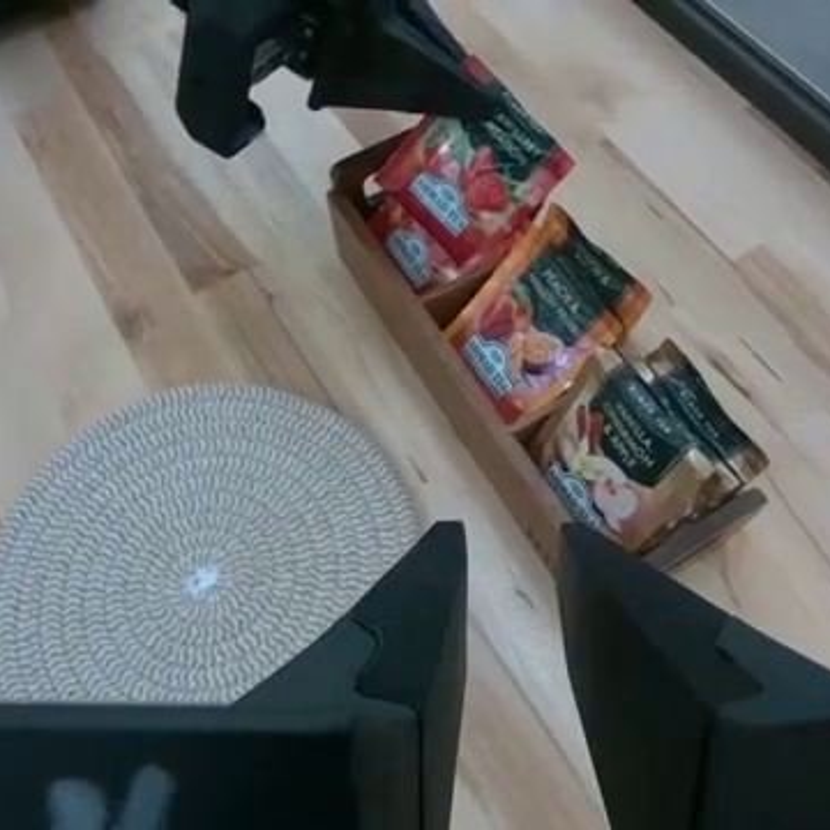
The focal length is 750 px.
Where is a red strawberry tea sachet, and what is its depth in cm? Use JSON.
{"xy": [471, 174], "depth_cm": 34.7}
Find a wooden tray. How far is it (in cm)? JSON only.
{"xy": [416, 319], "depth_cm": 34.7}
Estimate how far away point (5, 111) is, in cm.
47.2
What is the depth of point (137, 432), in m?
0.36
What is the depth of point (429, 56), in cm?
31.4
